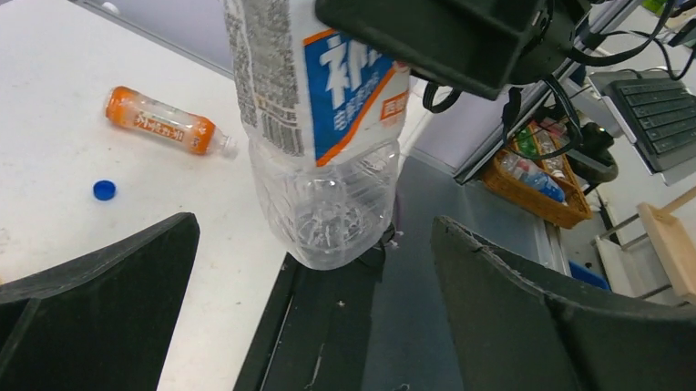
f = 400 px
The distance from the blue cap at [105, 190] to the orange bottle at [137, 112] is 14 centimetres.
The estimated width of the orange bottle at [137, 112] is 5 centimetres.
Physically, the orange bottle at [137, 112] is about 23 centimetres in length.
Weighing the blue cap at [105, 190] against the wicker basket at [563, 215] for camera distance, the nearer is the blue cap.
